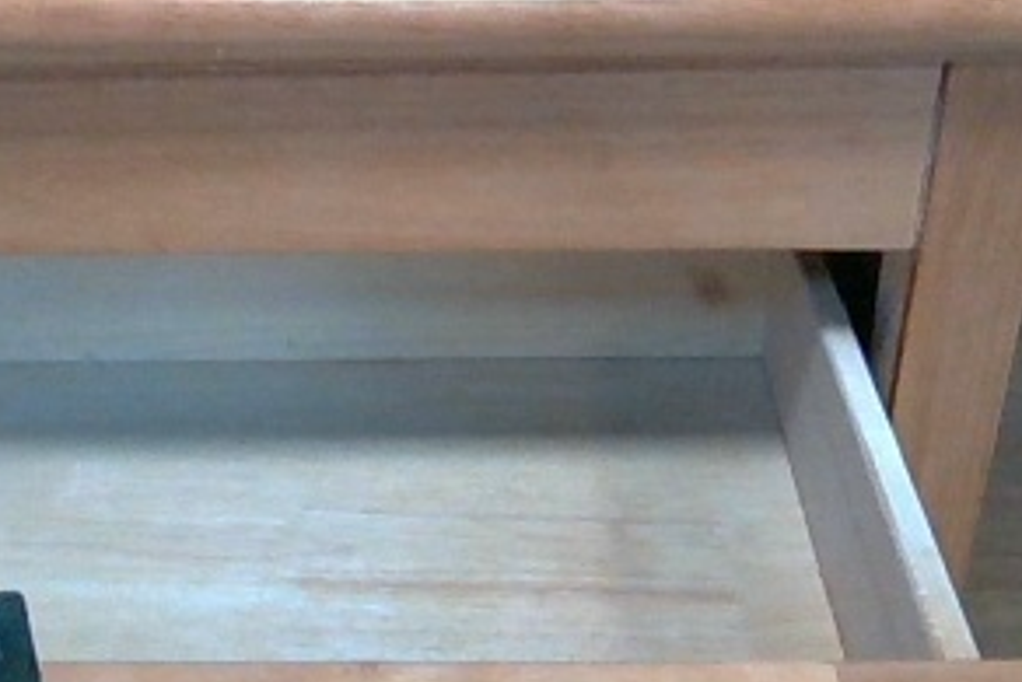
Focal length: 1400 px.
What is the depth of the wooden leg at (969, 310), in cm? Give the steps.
Real size: about 4.3 cm
Edge pixels: (888, 293), (1021, 322)
Size in pixels = sqrt((1021 - 888)^2 + (322 - 293)^2) = 136 px
Depth = focal length * real size / size in pixels = 1400 * 4.3 / 136 = 44.3 cm
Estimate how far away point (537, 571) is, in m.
0.465
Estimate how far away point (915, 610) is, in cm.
34.9
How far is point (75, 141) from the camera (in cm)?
40.5
